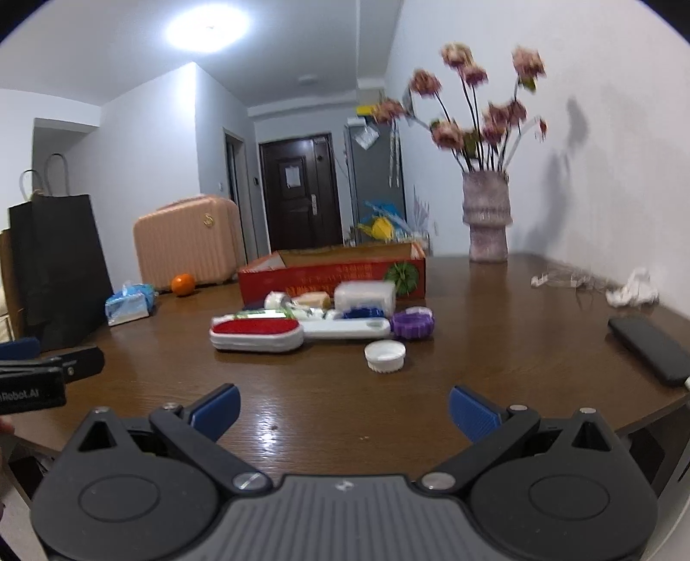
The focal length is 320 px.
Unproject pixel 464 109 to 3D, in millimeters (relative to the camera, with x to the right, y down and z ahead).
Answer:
(532, -915, 1172)

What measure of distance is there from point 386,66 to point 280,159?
7.689ft

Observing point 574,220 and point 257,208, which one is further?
point 257,208

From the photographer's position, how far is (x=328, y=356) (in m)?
0.356

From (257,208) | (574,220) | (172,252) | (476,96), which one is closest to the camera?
(574,220)

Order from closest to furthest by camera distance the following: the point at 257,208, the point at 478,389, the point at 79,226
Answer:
the point at 478,389 < the point at 79,226 < the point at 257,208

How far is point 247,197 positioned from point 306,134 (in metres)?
1.408

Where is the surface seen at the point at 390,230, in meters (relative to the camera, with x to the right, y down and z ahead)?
(0.393, -0.725, 2.766)

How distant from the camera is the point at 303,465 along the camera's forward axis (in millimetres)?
199

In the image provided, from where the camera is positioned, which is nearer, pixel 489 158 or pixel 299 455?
pixel 299 455

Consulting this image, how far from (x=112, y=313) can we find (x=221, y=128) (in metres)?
3.499

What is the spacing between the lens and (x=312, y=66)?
2972mm

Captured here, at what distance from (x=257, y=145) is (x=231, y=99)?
1.139 m

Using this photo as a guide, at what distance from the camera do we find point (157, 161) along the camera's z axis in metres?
2.537

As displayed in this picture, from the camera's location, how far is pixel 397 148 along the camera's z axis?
294.9cm

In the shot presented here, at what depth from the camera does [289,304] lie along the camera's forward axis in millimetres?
458

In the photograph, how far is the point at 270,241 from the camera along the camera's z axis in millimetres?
4976

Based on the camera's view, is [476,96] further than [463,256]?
Yes

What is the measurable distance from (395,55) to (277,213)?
3.128 metres

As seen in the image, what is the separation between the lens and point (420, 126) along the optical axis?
201.7 cm

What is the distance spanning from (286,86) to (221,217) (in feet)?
12.948

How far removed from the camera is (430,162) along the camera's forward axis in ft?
6.410

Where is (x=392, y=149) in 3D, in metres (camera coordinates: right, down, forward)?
(0.472, -1.665, 2.968)
